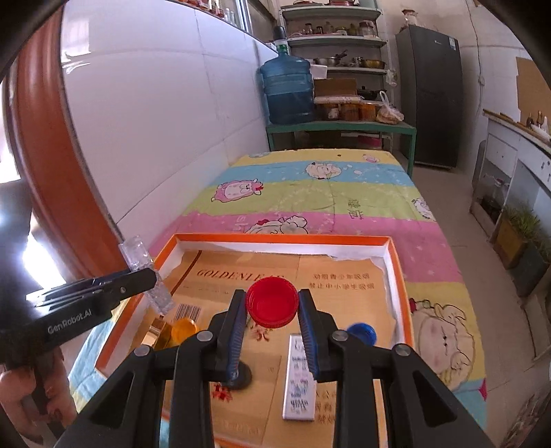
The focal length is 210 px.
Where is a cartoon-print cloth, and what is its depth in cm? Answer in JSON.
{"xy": [327, 193], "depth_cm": 38.9}
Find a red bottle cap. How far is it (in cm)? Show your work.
Position in the image: (272, 306)
Opposite edges: (272, 276), (272, 328)
Apparent span = 328 - 276 = 52 px
Real span: about 3.0 cm
Depth = focal length * real span / apparent span = 210 * 3.0 / 52 = 12.1 cm
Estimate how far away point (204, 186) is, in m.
0.529
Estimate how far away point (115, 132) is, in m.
0.247
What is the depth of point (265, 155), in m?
0.631
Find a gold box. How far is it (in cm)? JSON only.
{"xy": [159, 333], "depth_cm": 18.5}
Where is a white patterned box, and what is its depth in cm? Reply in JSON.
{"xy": [299, 379], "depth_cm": 14.4}
